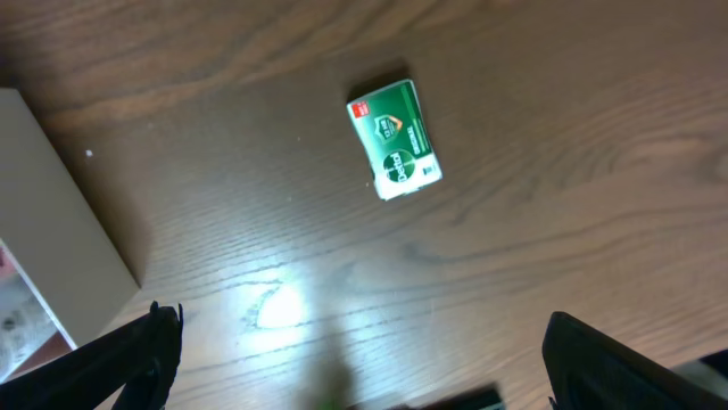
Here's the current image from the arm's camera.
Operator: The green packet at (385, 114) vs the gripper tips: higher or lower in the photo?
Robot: higher
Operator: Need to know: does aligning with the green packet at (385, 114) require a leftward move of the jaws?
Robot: no
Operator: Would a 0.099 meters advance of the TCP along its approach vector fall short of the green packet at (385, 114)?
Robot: yes
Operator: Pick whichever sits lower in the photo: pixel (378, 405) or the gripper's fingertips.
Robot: pixel (378, 405)
